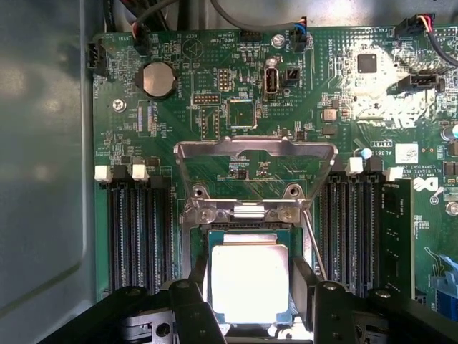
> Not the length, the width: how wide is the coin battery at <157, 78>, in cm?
2.2
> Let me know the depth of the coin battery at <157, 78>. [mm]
164
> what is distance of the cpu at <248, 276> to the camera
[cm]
13.9
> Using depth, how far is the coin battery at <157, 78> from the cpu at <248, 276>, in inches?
4.8
